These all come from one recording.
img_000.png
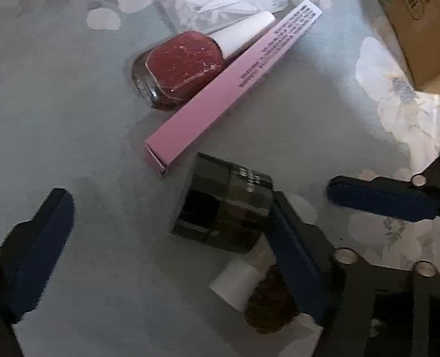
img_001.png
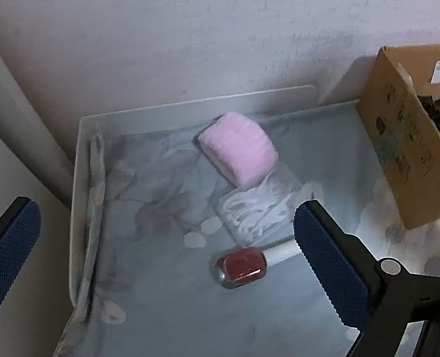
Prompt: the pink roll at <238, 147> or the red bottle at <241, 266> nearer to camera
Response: The closer one is the red bottle.

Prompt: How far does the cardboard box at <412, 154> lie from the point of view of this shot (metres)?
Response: Around 0.262 m.

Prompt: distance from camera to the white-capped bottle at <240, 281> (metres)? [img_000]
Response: That's 0.122 m.

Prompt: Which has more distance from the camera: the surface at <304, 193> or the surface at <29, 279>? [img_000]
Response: The surface at <304, 193> is farther.

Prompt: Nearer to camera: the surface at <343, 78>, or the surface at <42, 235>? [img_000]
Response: The surface at <42, 235> is closest.

